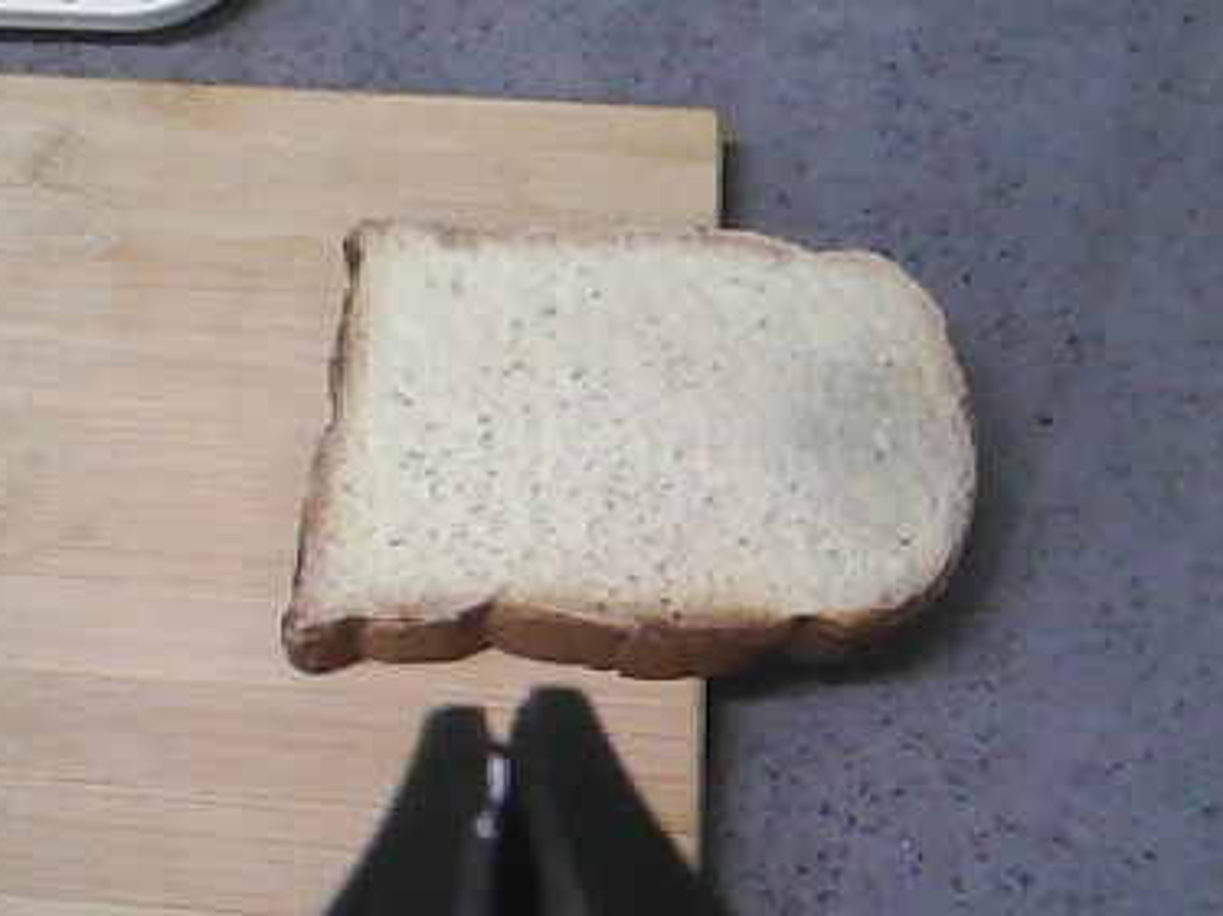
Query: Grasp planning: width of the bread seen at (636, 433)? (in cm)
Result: around 14 cm
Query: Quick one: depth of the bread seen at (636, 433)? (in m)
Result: around 0.34 m
